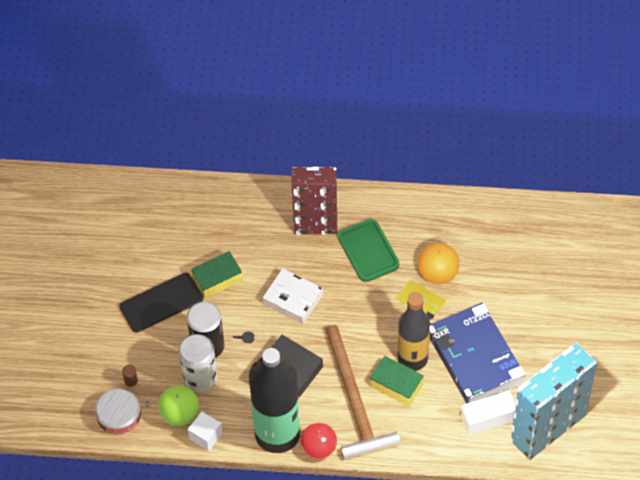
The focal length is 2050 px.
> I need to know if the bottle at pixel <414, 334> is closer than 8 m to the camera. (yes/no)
Yes
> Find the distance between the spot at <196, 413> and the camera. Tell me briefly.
I'd say 3.89 m.
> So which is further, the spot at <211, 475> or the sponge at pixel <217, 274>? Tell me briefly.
I think the spot at <211, 475>.
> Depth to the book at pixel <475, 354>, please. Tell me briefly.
3.94 m, roughly.
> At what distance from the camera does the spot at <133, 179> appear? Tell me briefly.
Around 4.21 m.
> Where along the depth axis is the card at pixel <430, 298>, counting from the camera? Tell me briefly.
Approximately 4.05 m.
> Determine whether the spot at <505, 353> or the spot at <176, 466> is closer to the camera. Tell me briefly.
Closer: the spot at <505, 353>
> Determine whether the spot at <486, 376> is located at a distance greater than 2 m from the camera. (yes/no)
Yes
